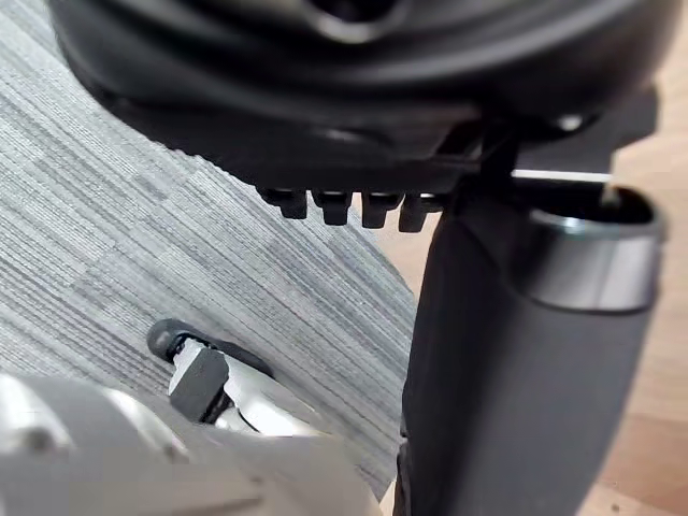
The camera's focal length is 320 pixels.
1. Give me the direct distance from the surface at (639, 256) to the surface at (529, 360). Give it in millimetres.
18
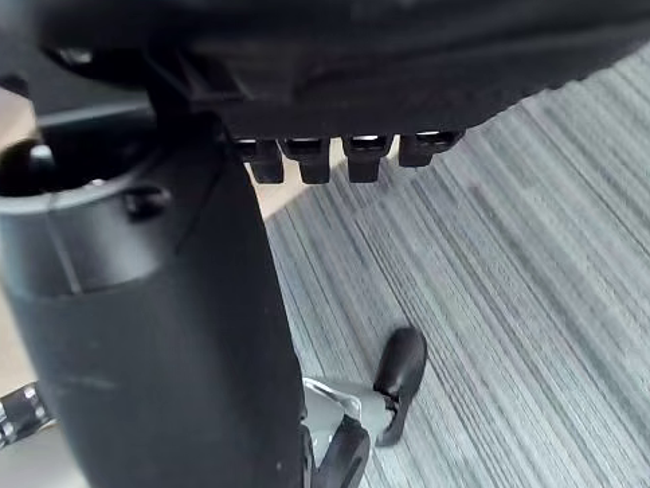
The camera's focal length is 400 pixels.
2. Give me the direct distance from the surface at (509, 303) to the surface at (316, 223). Give it in millimetres.
374
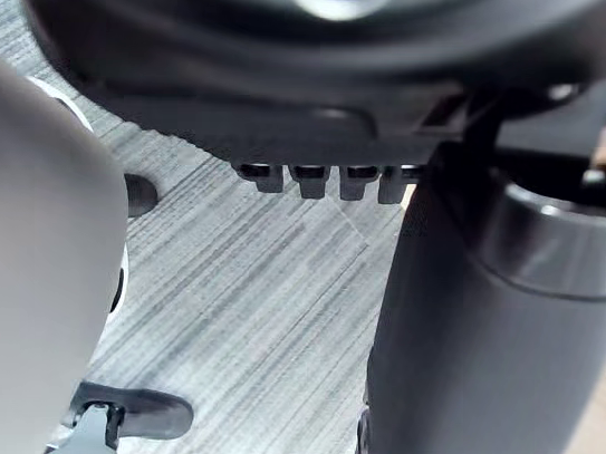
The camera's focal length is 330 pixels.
3. Give me the direct distance from the surface at (446, 108) to the surface at (17, 318). Give it in millimetres.
142
